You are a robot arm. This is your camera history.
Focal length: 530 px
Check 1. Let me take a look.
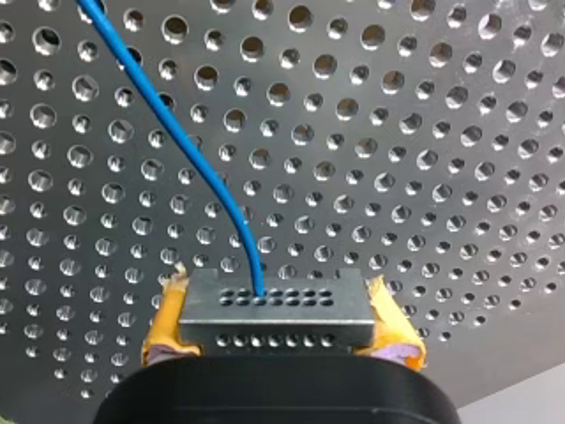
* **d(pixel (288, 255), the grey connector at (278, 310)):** 141mm
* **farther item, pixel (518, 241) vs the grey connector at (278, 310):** Pixel (518, 241)
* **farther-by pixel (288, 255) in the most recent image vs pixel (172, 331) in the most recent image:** 142mm
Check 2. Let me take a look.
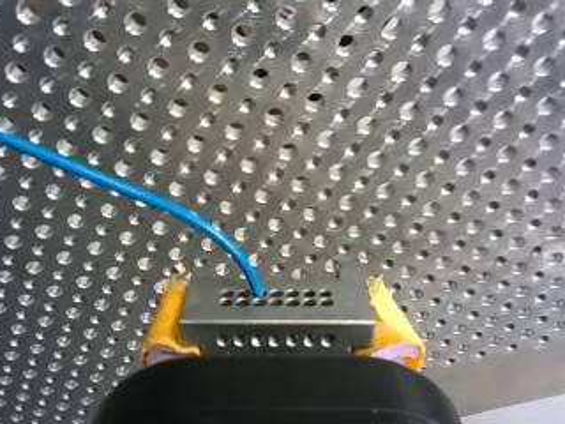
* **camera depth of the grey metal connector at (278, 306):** 114mm
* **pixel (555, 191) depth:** 282mm
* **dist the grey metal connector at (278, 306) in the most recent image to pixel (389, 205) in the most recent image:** 181mm
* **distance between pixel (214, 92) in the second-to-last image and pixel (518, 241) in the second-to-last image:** 166mm
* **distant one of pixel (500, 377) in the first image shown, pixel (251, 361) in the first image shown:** Pixel (500, 377) in the first image shown
